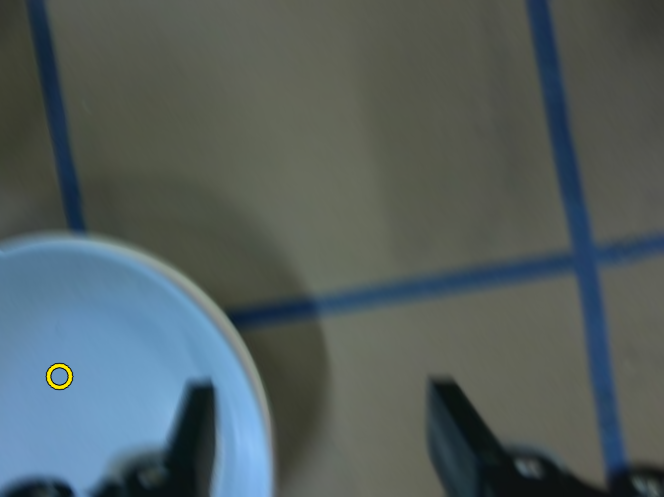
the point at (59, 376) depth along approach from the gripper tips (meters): 0.143
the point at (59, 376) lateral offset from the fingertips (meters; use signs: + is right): -0.135
